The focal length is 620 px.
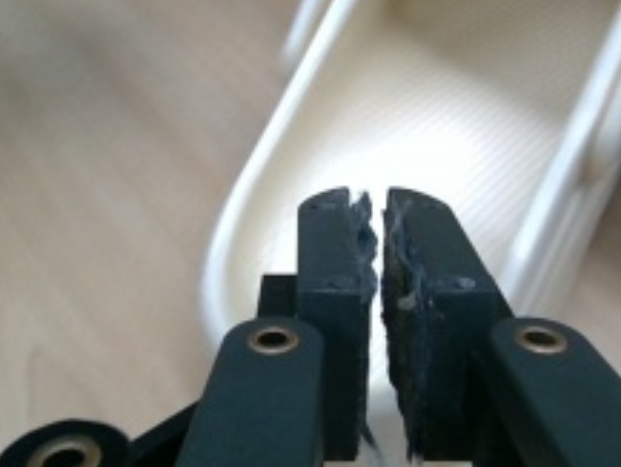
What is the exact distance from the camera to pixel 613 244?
0.633 feet

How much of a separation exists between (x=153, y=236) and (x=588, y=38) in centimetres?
16.8

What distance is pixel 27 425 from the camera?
7.32 inches

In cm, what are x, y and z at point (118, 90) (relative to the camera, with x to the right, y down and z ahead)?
(-8.1, -6.1, 26.2)

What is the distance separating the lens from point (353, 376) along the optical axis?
8.1 centimetres

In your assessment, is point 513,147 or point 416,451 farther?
point 513,147

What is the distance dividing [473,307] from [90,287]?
0.535 ft

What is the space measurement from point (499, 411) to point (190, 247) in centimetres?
15.7

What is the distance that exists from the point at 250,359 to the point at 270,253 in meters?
0.13

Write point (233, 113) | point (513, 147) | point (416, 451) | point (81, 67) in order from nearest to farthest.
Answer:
point (416, 451)
point (513, 147)
point (233, 113)
point (81, 67)

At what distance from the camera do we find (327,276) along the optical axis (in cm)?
8.4

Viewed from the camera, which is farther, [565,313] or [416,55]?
[416,55]

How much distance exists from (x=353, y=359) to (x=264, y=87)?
188mm

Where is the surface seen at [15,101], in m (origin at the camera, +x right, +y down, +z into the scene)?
(-0.127, -0.057, 0.266)

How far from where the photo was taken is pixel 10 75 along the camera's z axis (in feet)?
0.91

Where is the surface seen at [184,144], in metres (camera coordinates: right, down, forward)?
(-0.048, -0.034, 0.239)

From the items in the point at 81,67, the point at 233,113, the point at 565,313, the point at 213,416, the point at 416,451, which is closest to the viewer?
the point at 213,416

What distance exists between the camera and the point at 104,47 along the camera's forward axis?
279 millimetres

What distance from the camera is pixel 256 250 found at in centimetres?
19.7

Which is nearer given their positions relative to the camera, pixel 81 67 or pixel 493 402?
pixel 493 402

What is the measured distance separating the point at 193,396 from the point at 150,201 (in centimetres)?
7.6

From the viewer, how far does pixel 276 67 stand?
25.7cm

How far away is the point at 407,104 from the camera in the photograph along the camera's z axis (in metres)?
0.22
